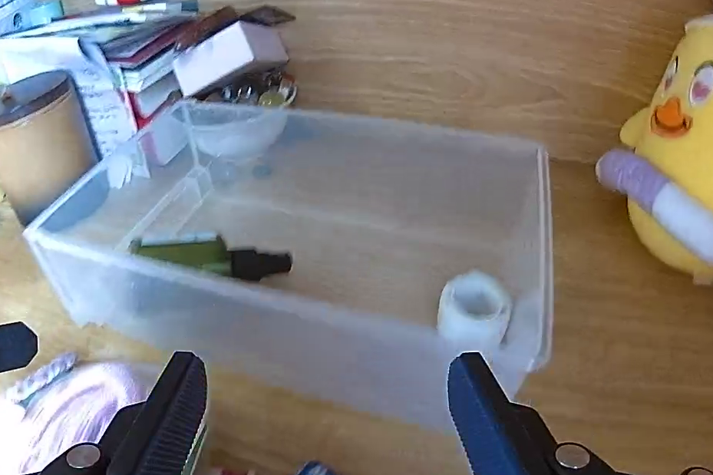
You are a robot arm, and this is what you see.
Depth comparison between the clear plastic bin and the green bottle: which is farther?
The clear plastic bin.

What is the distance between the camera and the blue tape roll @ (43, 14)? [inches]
16.2 in.

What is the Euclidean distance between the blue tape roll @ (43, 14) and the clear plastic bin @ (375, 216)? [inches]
16.8 in.

